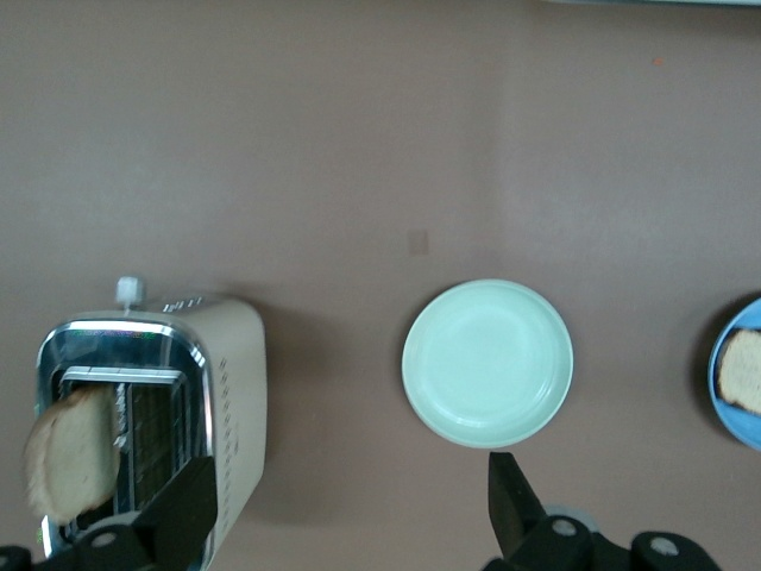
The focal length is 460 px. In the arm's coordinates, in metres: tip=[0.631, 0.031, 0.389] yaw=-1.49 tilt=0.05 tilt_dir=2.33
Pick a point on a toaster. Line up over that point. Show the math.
Toaster: at (181, 359)
Spot straight below the gripper: (387, 303)
Offset right in the picture ~ -0.167 m
Offset up in the picture ~ -0.018 m
Picture right, in the arm's axes = (cos(yaw), sin(yaw)) = (cos(-1.49), sin(-1.49)) = (0.081, -0.997)
Picture up, in the arm's axes = (-sin(yaw), cos(yaw)) = (0.997, 0.081)
Move = offset right * picture right + offset up * picture up = -0.167 * (0.081, -0.997) + (-0.018) * (0.997, 0.081) = (-0.031, 0.165) m
Target = tip + move = (0.631, 0.031) + (-0.031, 0.165) = (0.600, 0.196) m
Distance to move = sqrt((-0.031)**2 + 0.165**2) = 0.168 m
Lined up before moving (within 0.02 m)? 0.168 >= 0.02, so no
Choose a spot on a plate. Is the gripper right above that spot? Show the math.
Plate: at (488, 357)
Spot straight below the gripper: (387, 303)
Offset right in the picture ~ 0.120 m
Offset up in the picture ~ -0.066 m
Picture right, in the arm's axes = (cos(yaw), sin(yaw)) = (cos(-1.49), sin(-1.49)) = (0.081, -0.997)
Picture up, in the arm's axes = (-sin(yaw), cos(yaw)) = (0.997, 0.081)
Move = offset right * picture right + offset up * picture up = 0.120 * (0.081, -0.997) + (-0.066) * (0.997, 0.081) = (-0.056, -0.125) m
Target = tip + move = (0.631, 0.031) + (-0.056, -0.125) = (0.575, -0.094) m
Distance to move = sqrt((-0.056)**2 + (-0.125)**2) = 0.137 m
Lined up (within 0.02 m)? 0.137 >= 0.02, so no
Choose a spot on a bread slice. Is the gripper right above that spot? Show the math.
Bread slice: at (69, 452)
Spot straight below the gripper: (387, 303)
Offset right in the picture ~ -0.254 m
Offset up in the picture ~ -0.089 m
Picture right, in the arm's axes = (cos(yaw), sin(yaw)) = (cos(-1.49), sin(-1.49)) = (0.081, -0.997)
Picture up, in the arm's axes = (-sin(yaw), cos(yaw)) = (0.997, 0.081)
Move = offset right * picture right + offset up * picture up = -0.254 * (0.081, -0.997) + (-0.089) * (0.997, 0.081) = (-0.109, 0.246) m
Target = tip + move = (0.631, 0.031) + (-0.109, 0.246) = (0.522, 0.277) m
Distance to move = sqrt((-0.109)**2 + 0.246**2) = 0.269 m
Lined up (within 0.02 m)? 0.269 >= 0.02, so no
